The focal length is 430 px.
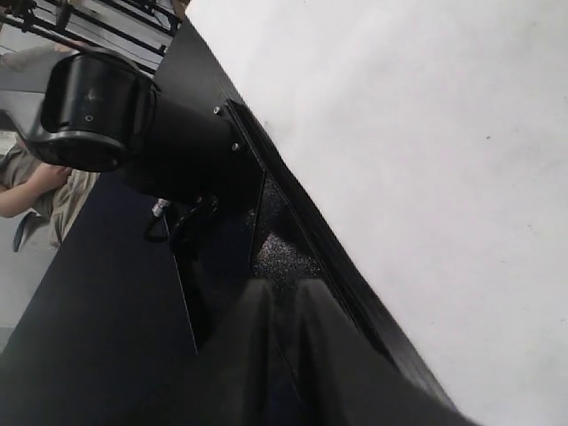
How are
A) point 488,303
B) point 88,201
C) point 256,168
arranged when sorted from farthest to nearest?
1. point 88,201
2. point 256,168
3. point 488,303

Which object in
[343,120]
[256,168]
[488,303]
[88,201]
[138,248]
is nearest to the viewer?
[488,303]

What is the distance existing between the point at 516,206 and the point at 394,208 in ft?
0.242

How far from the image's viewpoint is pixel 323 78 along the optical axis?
0.370 m

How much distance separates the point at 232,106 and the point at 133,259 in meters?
0.248

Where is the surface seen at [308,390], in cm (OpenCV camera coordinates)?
(0.6, 4.7, 10.4)

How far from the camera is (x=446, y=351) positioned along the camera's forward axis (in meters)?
0.230

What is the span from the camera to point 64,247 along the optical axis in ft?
2.637

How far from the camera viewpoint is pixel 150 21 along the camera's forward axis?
1.847 m

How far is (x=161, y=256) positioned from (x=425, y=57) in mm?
355

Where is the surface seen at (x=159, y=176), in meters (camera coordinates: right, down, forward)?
(-0.116, -0.016, 0.398)

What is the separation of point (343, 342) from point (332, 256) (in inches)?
8.78

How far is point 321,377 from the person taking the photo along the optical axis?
0.084 m

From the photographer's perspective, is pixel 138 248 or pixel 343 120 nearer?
pixel 343 120

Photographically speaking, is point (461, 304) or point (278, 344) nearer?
point (461, 304)

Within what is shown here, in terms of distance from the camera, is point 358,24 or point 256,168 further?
point 256,168

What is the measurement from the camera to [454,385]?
0.223 m

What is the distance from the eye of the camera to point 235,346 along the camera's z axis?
82 mm

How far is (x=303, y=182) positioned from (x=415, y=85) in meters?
0.114

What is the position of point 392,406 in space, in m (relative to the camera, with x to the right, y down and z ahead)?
(0.016, 0.031, 0.064)

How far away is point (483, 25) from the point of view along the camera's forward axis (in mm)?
266

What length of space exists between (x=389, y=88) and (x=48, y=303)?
745 millimetres

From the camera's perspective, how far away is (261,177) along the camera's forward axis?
1.266 ft
